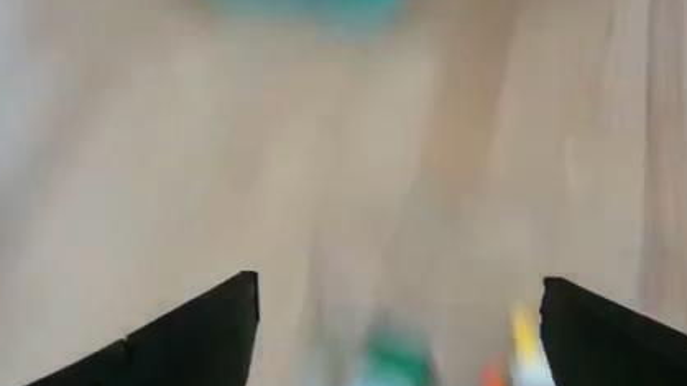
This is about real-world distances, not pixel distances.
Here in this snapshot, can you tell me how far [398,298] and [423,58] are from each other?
0.17 m

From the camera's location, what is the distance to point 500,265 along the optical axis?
296 millimetres

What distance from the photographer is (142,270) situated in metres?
0.31

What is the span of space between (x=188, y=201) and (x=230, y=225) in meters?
0.03

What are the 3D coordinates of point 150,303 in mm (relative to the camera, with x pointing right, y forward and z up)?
(-110, 300, -63)

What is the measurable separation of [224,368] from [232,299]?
0.037ft

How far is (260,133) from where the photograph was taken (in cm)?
35.2

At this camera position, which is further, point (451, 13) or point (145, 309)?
point (451, 13)

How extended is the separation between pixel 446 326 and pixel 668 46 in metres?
0.25

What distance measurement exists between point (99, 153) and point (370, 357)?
223mm

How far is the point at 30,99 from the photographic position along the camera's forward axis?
38.2 cm

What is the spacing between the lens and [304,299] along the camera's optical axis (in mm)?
295

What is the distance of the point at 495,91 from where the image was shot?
35.5cm

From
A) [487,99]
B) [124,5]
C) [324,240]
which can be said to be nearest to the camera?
[324,240]

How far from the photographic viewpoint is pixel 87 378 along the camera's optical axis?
0.06 meters

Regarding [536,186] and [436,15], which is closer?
[536,186]

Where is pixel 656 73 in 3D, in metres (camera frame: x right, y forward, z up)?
(0.209, 0.353, 0.080)

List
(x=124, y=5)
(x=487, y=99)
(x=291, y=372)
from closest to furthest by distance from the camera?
(x=291, y=372) → (x=487, y=99) → (x=124, y=5)

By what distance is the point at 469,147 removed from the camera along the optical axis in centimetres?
33.5

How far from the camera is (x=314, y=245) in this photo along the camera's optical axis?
1.019ft

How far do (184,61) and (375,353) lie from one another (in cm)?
24.9

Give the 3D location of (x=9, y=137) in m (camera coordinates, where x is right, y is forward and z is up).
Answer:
(-0.231, 0.367, 0.038)
